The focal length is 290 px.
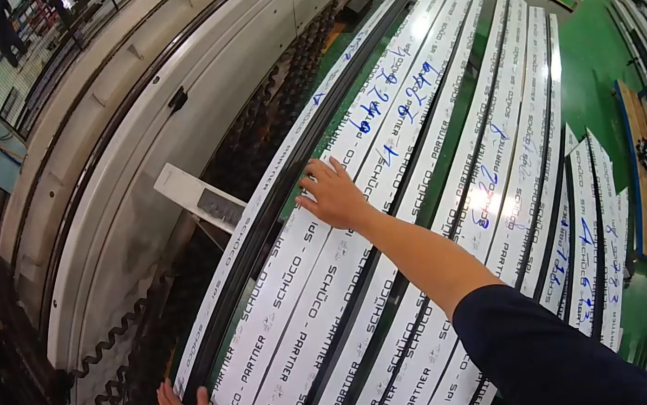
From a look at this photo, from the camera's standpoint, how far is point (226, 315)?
0.54 m

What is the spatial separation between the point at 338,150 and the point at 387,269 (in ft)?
0.92

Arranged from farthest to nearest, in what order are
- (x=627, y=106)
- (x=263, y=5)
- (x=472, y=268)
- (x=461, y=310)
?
1. (x=627, y=106)
2. (x=263, y=5)
3. (x=472, y=268)
4. (x=461, y=310)

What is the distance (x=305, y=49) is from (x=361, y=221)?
1.53m

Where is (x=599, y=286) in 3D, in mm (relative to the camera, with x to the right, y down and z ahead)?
(662, 232, 435)

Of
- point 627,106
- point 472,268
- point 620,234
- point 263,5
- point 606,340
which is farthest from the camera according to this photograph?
point 627,106

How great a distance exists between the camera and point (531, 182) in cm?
58.7

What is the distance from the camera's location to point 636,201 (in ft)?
4.07

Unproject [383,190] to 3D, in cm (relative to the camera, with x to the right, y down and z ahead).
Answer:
(12.9, -2.7, 60.6)

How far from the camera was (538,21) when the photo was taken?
830mm

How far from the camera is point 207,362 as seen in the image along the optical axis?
1.706 ft

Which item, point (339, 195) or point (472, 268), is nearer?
point (472, 268)

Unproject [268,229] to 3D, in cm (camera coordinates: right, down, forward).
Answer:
(-12.2, 5.8, 61.5)

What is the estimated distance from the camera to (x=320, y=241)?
581 mm

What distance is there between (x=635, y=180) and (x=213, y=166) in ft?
10.15

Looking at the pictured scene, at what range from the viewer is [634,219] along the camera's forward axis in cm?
123.6

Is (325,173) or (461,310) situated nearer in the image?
(461,310)

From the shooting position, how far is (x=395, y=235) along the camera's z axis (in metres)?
0.43

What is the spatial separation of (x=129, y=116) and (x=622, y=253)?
1.54m

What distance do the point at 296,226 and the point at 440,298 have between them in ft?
1.12

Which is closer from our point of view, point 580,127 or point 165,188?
point 165,188

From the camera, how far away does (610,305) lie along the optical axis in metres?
0.41

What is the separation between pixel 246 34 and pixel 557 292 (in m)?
1.39
